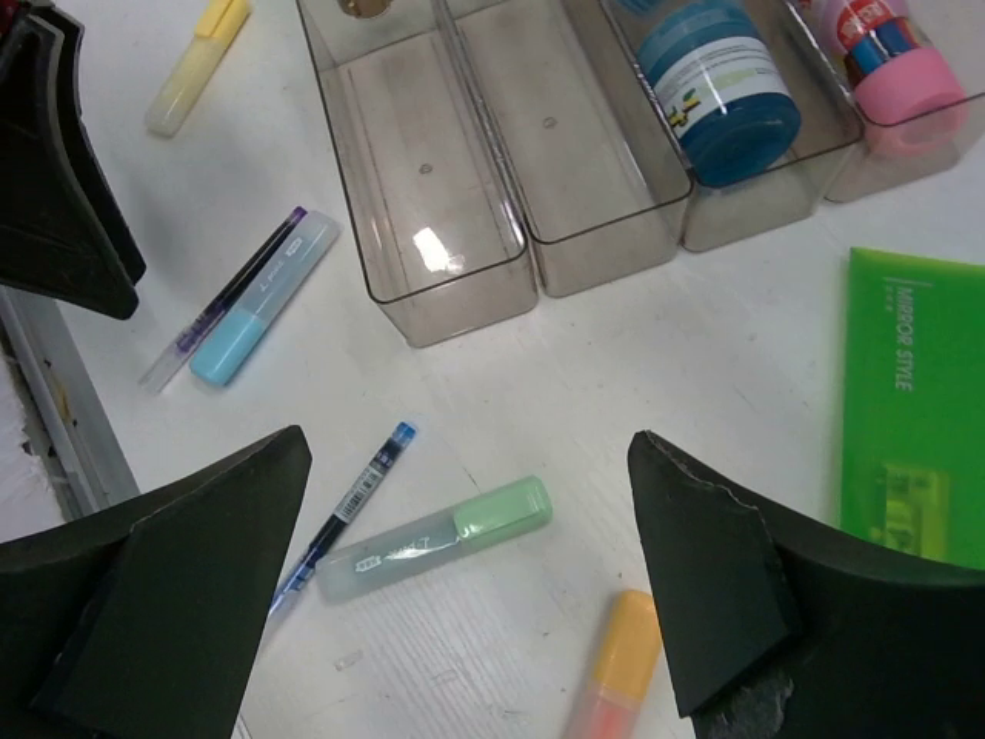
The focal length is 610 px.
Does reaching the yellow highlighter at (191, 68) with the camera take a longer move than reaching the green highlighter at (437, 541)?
yes
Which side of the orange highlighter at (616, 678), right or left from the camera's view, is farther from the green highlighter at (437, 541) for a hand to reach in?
right
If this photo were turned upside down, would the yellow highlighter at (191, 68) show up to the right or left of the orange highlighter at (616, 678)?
right
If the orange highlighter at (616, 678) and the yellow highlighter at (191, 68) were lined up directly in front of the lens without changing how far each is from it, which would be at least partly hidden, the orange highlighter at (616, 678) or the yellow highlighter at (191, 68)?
the yellow highlighter
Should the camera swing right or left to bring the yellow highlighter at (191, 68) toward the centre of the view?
left
